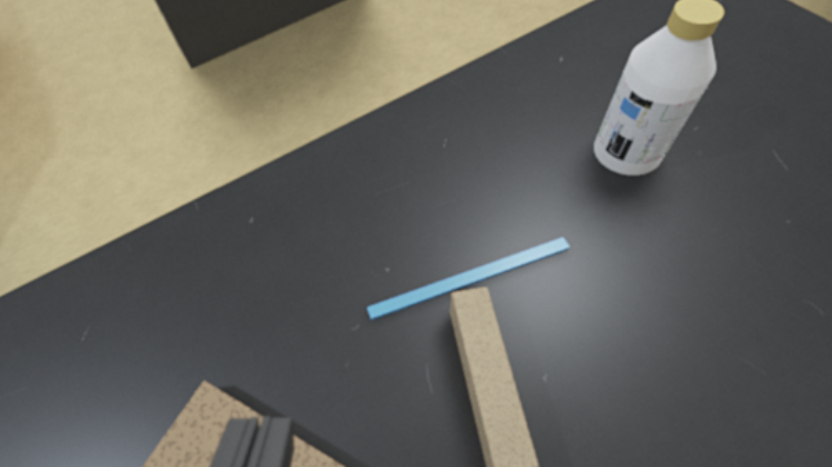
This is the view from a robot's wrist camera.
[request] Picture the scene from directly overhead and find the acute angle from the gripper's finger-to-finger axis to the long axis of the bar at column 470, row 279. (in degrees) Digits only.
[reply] 18
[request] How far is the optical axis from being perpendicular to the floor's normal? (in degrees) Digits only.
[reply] 57
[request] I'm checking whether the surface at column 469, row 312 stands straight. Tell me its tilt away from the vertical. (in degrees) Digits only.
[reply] 90
